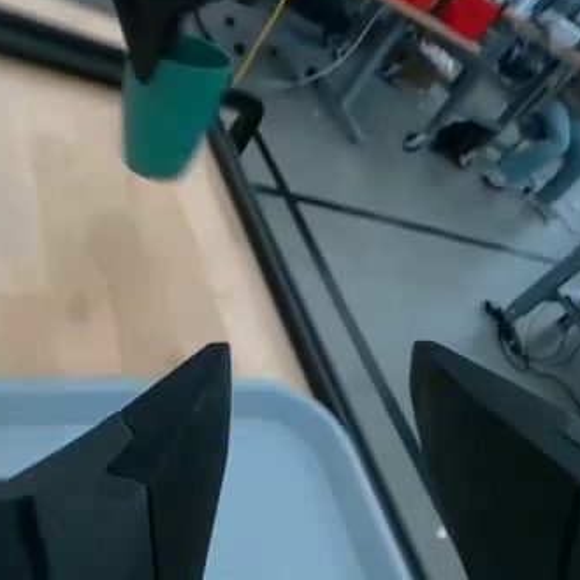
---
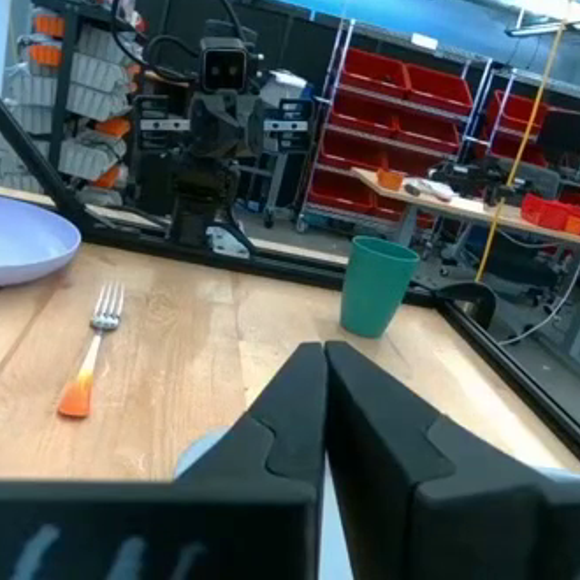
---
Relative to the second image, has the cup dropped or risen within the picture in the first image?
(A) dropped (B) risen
B
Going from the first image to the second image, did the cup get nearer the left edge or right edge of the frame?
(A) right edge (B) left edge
A
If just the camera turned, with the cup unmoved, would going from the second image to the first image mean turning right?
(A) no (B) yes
B
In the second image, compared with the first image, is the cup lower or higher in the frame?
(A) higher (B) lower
B
